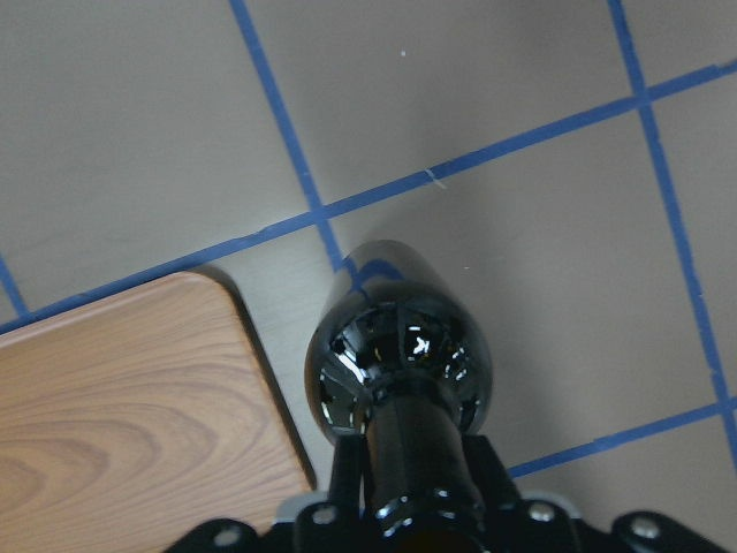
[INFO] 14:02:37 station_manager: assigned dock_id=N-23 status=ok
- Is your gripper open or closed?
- The fingers are parted, with the neck of a dark bottle between them.
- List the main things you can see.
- Dark glossy bottle, wooden board, tiled surface, gripper
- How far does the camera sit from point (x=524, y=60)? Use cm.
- 36.6 centimeters
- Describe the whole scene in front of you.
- A dark, glossy bottle is seen from above, with its neck between my gripper's fingers. Under it is a surface of grey tiles with blue lines between them. A light brown wooden board lies on the left.
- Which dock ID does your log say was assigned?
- N-23
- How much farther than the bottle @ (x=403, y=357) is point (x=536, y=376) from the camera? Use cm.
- 22.2 centimeters
